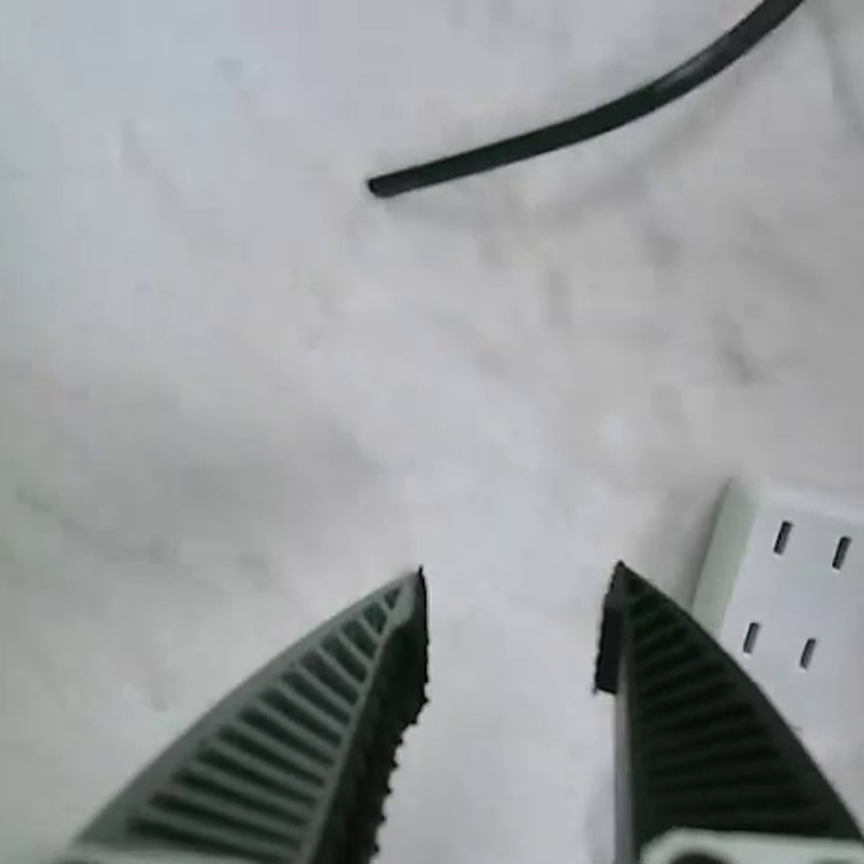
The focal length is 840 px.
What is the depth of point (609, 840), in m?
0.20
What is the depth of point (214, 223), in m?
0.16
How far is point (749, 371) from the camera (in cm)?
16.5
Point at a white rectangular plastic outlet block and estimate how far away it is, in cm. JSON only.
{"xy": [792, 555], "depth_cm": 17.8}
